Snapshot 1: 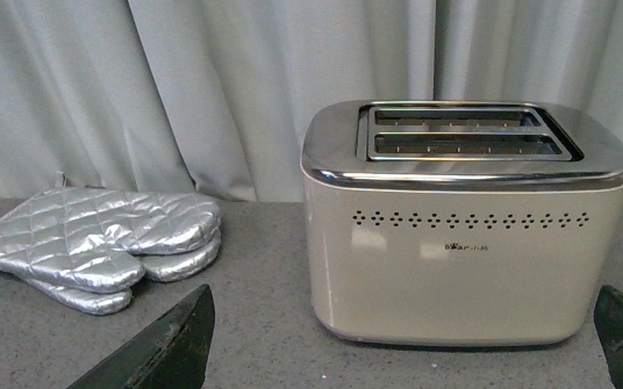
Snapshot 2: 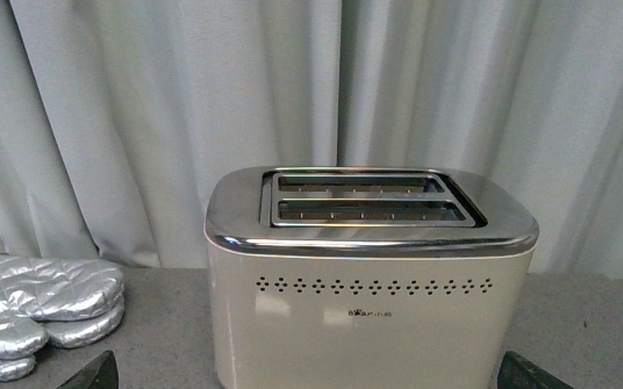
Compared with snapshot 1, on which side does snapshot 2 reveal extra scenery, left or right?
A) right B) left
A
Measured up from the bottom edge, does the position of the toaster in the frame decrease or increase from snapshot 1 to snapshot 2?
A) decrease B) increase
A
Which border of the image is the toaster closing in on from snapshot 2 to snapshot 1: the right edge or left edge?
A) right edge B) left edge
A
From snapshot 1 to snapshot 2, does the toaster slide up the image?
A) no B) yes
A
